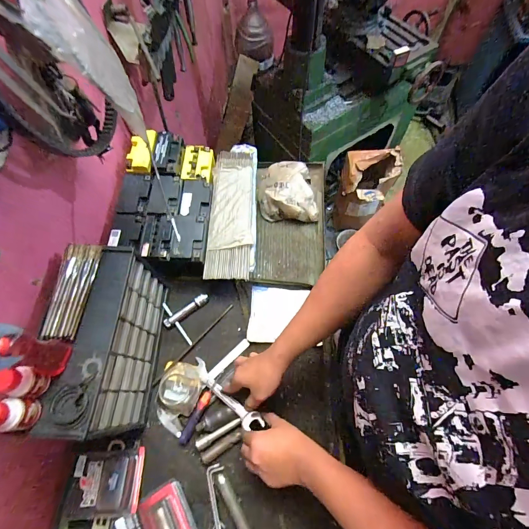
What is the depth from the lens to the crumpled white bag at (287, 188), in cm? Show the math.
Edges: (257, 193), (314, 193)
True span parallel to the image plane ≈ 15.0 cm
Apparent span = 314 − 257 = 57 px
Focal length ≈ 310 px
Depth = focal length × true span ÷ apparent span = 310 × 15.0 ÷ 57 = 81.6 cm
